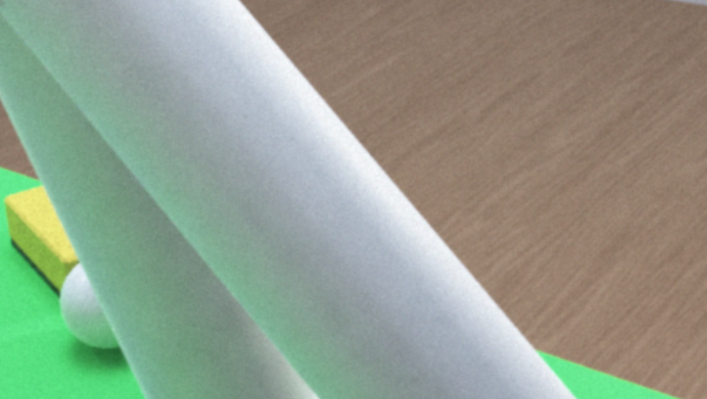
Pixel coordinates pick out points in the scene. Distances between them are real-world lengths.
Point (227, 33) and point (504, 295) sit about 6.1 ft from each other.
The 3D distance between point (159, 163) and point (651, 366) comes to 5.7 ft.
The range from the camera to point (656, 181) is 8.6 ft.
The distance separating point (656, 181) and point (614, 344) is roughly 1.7 ft.
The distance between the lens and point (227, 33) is 1.5 ft.
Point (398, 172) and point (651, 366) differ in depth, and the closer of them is point (651, 366).
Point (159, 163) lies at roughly 1.5 ft from the camera.
